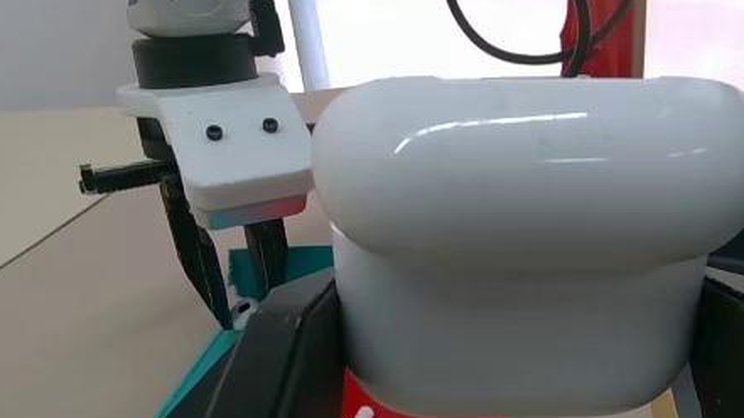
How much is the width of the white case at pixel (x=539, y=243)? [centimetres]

4.9 centimetres or so.

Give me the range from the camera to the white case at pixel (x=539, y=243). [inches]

I'd say 3.0 inches.

